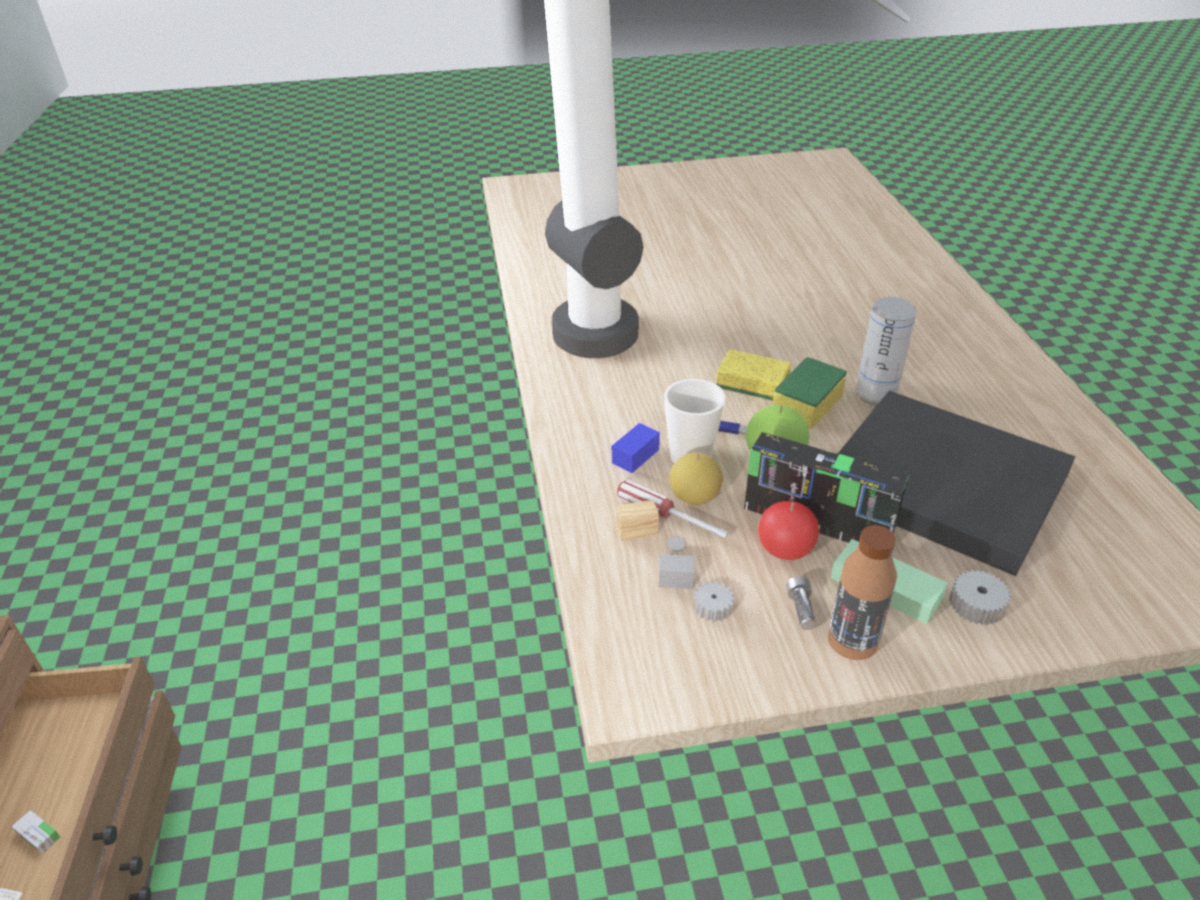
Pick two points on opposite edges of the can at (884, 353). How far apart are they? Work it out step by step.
Actual size ≈ 14.0 cm
Endpoints: (873, 404), (897, 297)
Size in the image = √((897 - 873)² + (404 - 297)²) = 110 px
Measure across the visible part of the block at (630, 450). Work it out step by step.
Actual size ≈ 6.4 cm
Endpoints: (615, 464), (655, 430)
Size in the image = √((655 - 615)² + (464 - 430)²) = 52 px
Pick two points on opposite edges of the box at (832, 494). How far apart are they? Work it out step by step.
Actual size ≈ 16.2 cm
Endpoints: (748, 470), (898, 514)
Size in the image = √((898 - 748)² + (514 - 470)²) = 156 px
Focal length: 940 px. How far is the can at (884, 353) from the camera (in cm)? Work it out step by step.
Distance from the camera = focal length · actual size / size in the image = 940 · 14.0 / 110 = 119.6 cm
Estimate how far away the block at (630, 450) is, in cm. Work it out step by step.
Distance from the camera = focal length · actual size / size in the image = 940 · 6.4 / 52 = 115.7 cm
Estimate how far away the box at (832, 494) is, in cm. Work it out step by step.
Distance from the camera = focal length · actual size / size in the image = 940 · 16.2 / 156 = 97.6 cm
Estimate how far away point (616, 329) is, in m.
1.291
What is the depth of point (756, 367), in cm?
122.7
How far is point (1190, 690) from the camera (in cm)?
192.5
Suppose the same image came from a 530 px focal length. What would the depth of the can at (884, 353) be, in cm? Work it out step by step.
Distance from the camera = focal length · actual size / size in the image = 530 · 14.0 / 110 = 67.5 cm
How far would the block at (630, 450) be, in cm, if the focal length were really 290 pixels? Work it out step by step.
Distance from the camera = focal length · actual size / size in the image = 290 · 6.4 / 52 = 35.7 cm
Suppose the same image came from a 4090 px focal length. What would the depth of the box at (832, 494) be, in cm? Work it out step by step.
Distance from the camera = focal length · actual size / size in the image = 4090 · 16.2 / 156 = 424.7 cm
